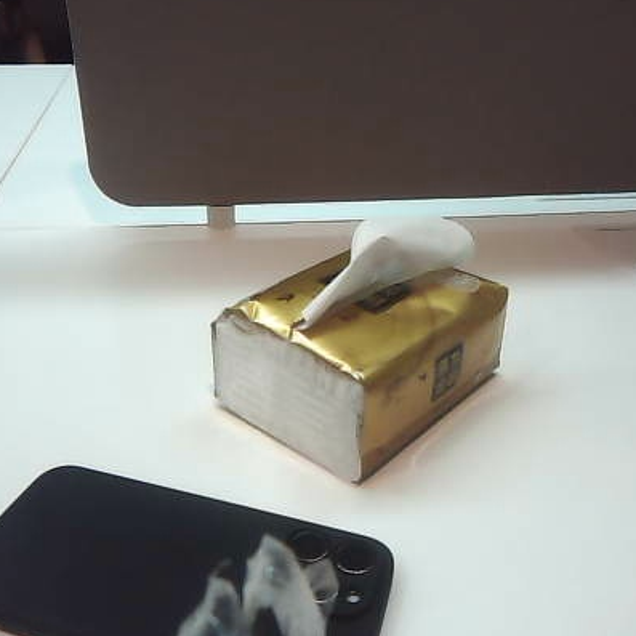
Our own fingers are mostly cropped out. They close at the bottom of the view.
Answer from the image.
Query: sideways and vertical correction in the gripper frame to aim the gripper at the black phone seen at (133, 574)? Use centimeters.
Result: Left by 6.0 cm; down by 13.4 cm.
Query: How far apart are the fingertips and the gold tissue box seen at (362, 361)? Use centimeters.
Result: 23.1 cm.
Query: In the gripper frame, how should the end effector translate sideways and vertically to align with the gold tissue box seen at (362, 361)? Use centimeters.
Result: Right by 2.9 cm; down by 8.6 cm.
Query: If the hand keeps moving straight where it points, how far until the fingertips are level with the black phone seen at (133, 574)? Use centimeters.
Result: 13.4 cm.
